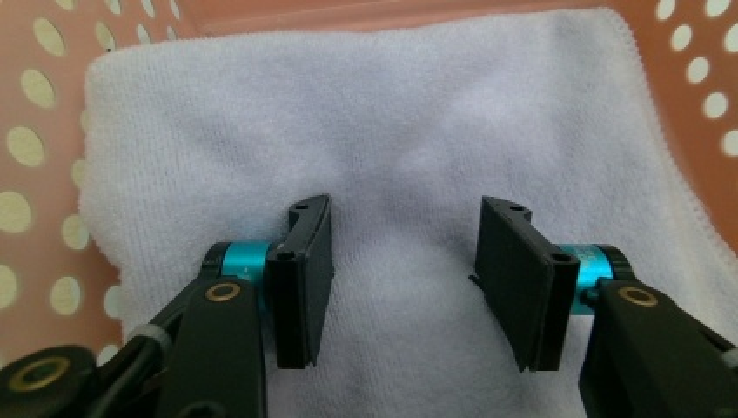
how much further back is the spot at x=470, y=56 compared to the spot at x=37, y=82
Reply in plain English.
Relative to the spot at x=37, y=82, the spot at x=470, y=56 is further back by 53 mm.

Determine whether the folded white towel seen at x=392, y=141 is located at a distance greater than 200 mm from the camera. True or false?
False.

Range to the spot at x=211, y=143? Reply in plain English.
The range from the camera to the spot at x=211, y=143 is 123 mm.

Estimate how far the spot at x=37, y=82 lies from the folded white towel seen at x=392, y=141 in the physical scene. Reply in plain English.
The Euclidean distance from the folded white towel seen at x=392, y=141 to the spot at x=37, y=82 measures 105 mm.

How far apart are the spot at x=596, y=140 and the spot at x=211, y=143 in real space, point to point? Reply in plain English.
From the spot at x=596, y=140 to the spot at x=211, y=143 it is 143 mm.

